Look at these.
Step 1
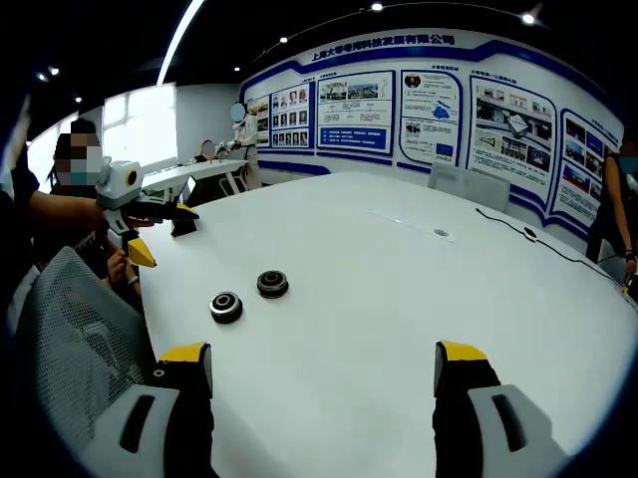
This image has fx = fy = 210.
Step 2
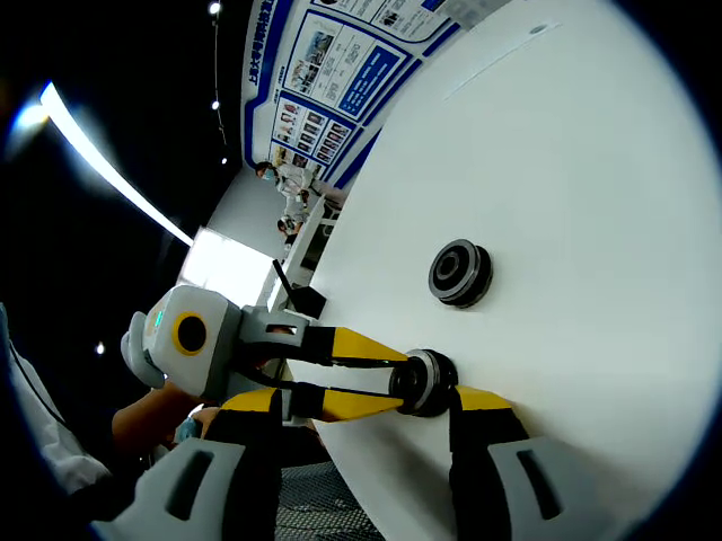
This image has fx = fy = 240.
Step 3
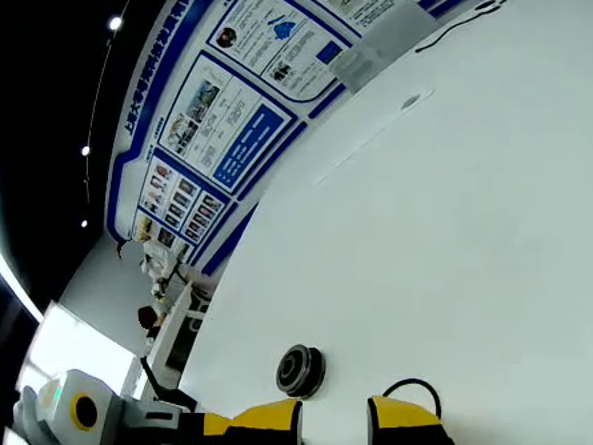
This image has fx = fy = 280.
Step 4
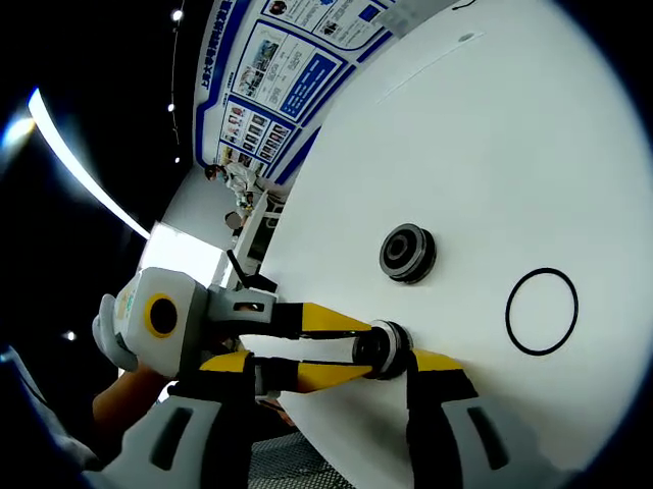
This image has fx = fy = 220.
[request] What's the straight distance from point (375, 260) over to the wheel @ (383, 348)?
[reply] 0.3 ft
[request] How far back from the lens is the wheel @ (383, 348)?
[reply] 0.4 ft
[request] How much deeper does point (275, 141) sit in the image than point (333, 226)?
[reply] 8.1 ft
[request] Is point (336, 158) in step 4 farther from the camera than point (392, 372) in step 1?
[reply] yes
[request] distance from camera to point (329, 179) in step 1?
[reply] 3.2 ft
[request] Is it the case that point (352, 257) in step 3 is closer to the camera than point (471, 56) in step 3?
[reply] yes
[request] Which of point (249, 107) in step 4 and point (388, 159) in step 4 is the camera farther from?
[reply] point (249, 107) in step 4
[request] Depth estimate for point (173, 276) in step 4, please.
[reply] 0.4 ft
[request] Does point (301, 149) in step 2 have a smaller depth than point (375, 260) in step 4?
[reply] no
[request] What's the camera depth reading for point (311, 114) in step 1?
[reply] 8.4 ft
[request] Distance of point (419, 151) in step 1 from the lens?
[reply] 6.2 ft
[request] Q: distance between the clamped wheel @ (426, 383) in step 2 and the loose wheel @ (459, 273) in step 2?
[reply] 0.2 ft
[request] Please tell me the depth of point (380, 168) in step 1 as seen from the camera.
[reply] 7.5 ft
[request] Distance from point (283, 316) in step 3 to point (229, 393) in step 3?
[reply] 0.4 ft
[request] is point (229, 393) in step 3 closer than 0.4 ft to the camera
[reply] no
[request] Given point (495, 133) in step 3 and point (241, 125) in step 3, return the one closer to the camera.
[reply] point (495, 133) in step 3
